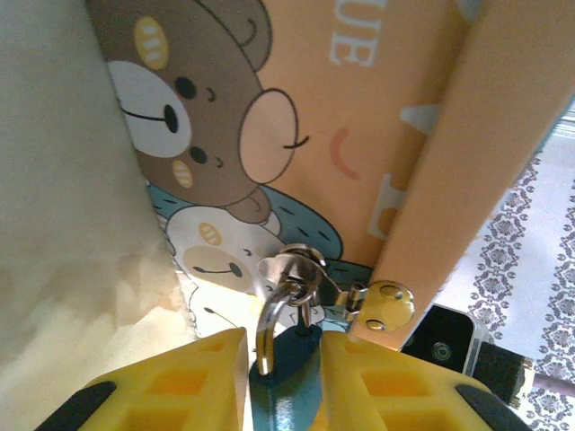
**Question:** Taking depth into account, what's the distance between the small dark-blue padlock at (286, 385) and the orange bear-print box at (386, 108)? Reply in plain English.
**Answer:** Just about 2.5 in.

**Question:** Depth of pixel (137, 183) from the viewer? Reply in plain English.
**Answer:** Roughly 3.3 in.

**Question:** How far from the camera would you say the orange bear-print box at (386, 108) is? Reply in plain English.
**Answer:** It's 2.1 in away.

